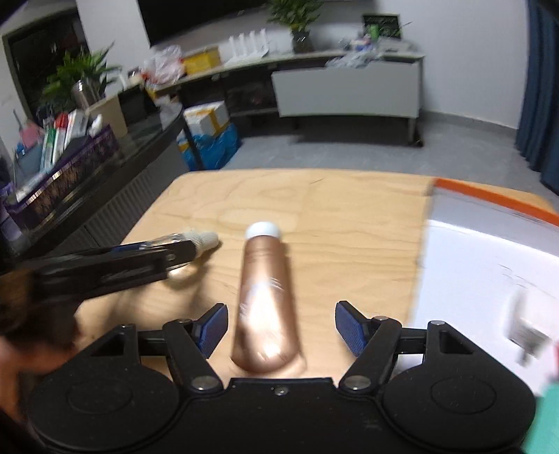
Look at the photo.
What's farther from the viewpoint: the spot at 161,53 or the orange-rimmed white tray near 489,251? The spot at 161,53 is more distant.
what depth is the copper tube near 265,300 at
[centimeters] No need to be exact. Looks like 18 cm.
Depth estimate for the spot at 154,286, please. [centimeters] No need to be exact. Depth: 24 cm.
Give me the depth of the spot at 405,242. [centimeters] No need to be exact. The camera is 22 cm from the spot at 405,242.
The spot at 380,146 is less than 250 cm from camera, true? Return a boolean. True
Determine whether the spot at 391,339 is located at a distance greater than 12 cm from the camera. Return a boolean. False
